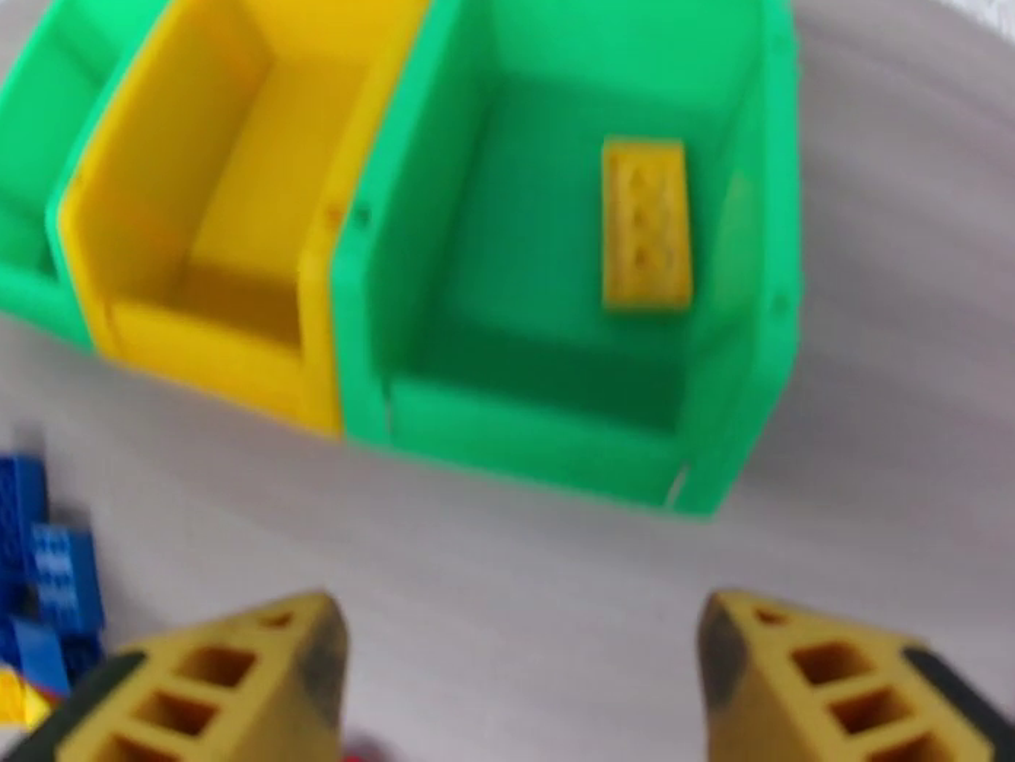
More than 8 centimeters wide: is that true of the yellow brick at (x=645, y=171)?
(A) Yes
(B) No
B
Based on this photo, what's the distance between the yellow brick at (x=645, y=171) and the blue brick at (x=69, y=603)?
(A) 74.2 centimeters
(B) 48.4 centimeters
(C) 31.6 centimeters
C
